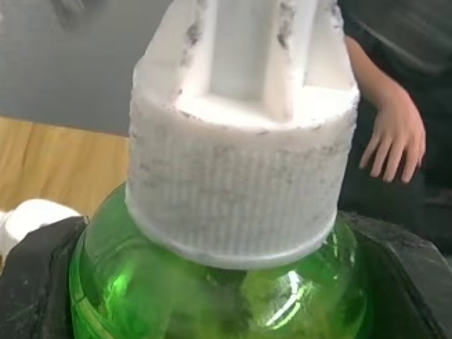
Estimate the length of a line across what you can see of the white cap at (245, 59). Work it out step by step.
True size ≈ 2.3 cm
Edges: (145, 54), (349, 66)
Apparent size = sqrt((349 - 145)^2 + (66 - 54)^2) = 204 px
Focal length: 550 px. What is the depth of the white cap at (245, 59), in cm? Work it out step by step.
Distance = focal length * true size / apparent size = 550 * 2.3 / 204 = 6.2 cm
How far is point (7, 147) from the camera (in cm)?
56.0
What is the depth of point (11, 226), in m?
0.402
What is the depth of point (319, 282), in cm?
6.9
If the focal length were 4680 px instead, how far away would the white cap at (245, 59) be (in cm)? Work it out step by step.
Distance = focal length * true size / apparent size = 4680 * 2.3 / 204 = 52.8 cm
